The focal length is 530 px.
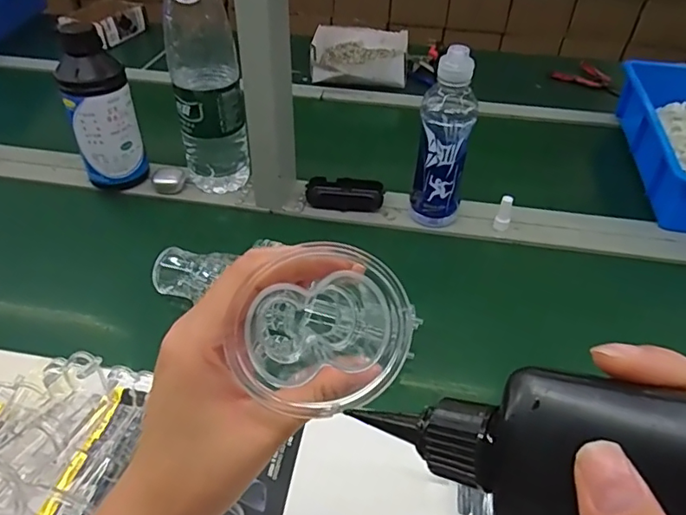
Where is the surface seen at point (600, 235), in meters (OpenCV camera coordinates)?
(0.357, -0.031, 0.737)

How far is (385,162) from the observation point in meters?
1.137

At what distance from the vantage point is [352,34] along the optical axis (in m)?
1.173

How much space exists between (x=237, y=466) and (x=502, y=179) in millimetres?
935

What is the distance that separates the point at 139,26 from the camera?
4.089 feet

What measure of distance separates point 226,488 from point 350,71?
0.973 m

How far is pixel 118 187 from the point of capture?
0.788 meters

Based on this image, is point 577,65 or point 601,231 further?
point 577,65

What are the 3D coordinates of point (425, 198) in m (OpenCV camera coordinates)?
(0.111, -0.079, 0.714)

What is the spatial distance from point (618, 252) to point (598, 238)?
1.23 inches

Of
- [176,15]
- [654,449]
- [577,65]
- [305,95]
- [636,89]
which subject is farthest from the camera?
[577,65]

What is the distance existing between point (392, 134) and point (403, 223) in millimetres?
415

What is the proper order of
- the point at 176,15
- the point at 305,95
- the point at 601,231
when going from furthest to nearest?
the point at 305,95
the point at 601,231
the point at 176,15

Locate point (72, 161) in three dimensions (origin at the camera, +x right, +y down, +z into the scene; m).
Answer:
(-0.435, -0.154, 0.856)

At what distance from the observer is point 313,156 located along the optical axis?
44.32 inches

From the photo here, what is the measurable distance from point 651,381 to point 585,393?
0.059 feet

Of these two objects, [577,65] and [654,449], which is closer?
[654,449]

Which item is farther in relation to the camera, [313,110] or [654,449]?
[313,110]

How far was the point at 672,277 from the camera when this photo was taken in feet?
2.347

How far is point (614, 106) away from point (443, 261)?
1.870 feet

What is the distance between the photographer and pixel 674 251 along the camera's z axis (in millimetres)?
718

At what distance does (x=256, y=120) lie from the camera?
0.667 metres

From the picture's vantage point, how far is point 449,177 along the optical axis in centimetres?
69.3
